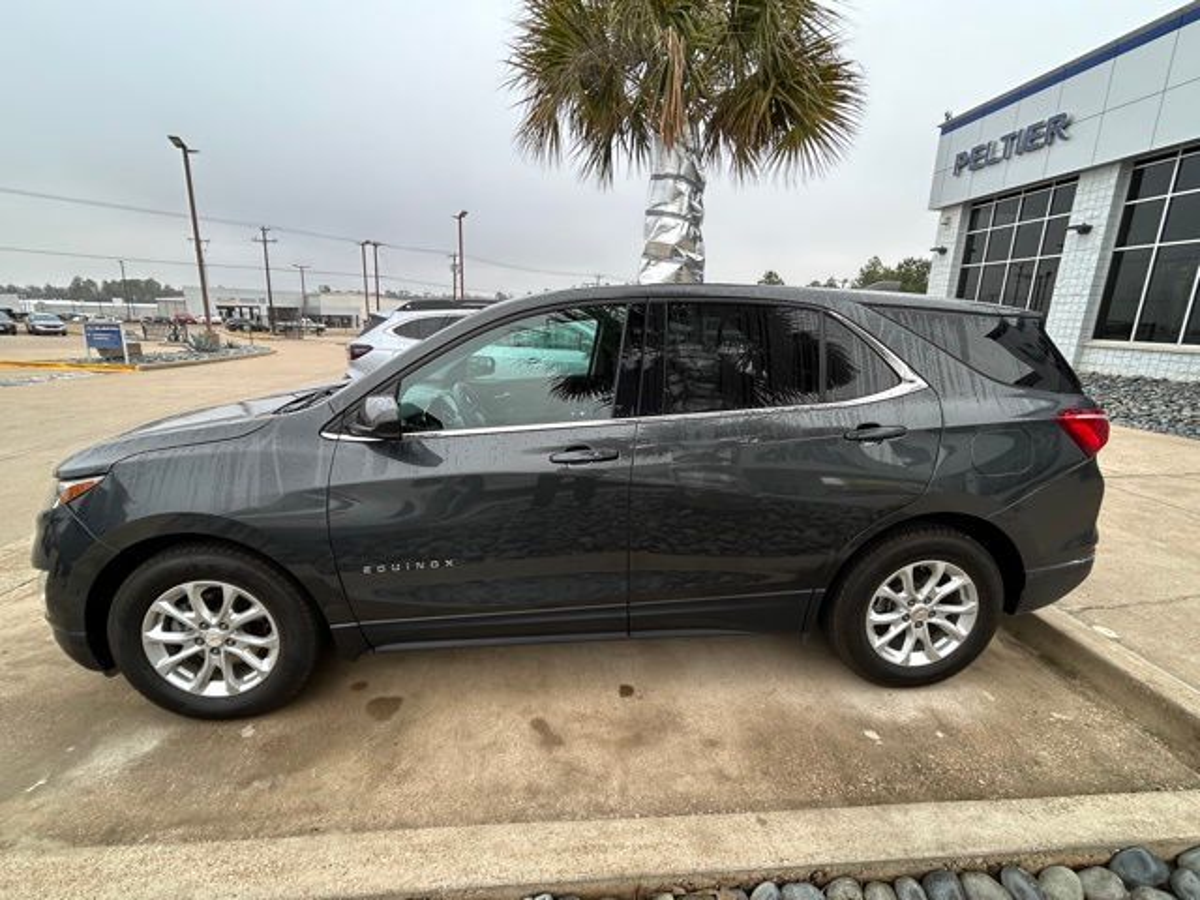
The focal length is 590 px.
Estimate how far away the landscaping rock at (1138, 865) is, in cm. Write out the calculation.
Edges: (1107, 866), (1168, 866)
Physical size ≈ 17.9 cm
Apparent size = 1168 - 1107 = 61 px
Depth = focal length * physical size / apparent size = 590 * 17.9 / 61 = 173.1 cm
